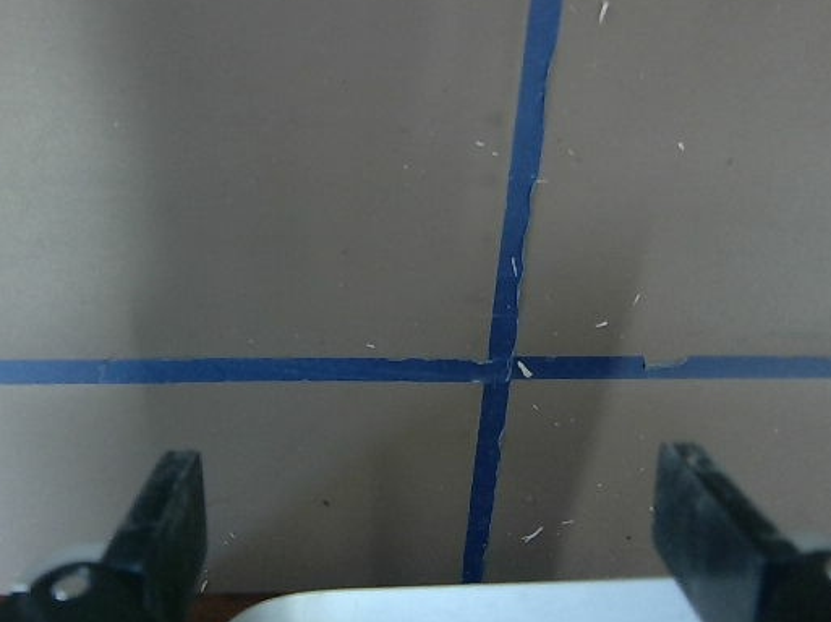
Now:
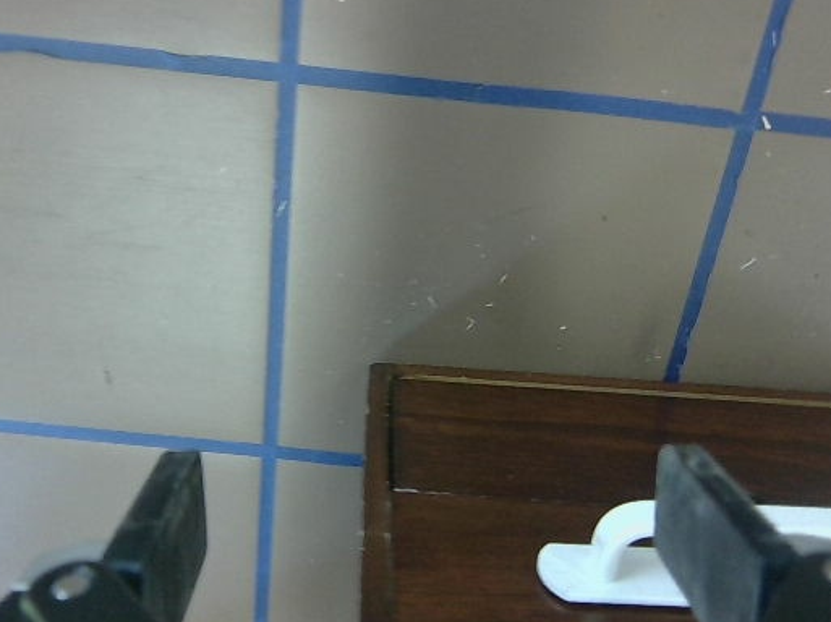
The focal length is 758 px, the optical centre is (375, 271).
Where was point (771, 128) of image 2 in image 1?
[533, 376]
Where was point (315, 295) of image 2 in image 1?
out of view
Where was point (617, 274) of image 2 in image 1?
[361, 564]
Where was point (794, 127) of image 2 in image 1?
[564, 371]
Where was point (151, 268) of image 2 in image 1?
out of view
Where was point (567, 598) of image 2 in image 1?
out of view
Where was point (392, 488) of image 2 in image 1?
out of view
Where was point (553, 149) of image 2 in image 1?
[233, 430]
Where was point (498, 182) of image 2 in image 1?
hidden
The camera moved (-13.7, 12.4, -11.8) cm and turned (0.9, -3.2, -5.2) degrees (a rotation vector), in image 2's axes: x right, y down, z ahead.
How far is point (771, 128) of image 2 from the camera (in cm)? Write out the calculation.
Match in image 1: (533, 376)
Lens distortion: small
With the camera's turn undone = (533, 376) rotated by (-0.9, 3.2, 5.2) degrees = (567, 406)
Parallax in y = 406 - 128 = 278 px
Pixels from centre = 406 - 271 = 135 px
Depth = (focal length * move down - pixels from centre * move ahead) / parallax = (758 * 12.4 - 135 * (-11.8)) / 278 = (9399.2 - (-1593)) / 278 = 10992.2 / 278 = 39.5 cm
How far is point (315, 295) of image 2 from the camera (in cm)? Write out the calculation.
Match in image 1: out of view, so can't triangulate
Depth ≈ 43.8 cm
